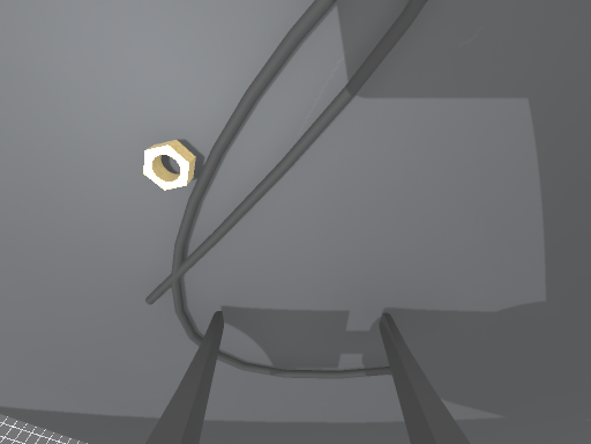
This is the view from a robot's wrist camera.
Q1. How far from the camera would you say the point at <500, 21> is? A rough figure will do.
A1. approx. 7 cm

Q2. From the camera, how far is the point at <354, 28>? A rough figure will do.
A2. approx. 7 cm

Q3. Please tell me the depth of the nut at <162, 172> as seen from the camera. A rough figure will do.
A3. approx. 9 cm

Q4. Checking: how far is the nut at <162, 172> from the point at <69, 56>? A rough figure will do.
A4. approx. 4 cm

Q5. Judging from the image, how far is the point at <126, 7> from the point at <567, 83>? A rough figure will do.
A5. approx. 12 cm

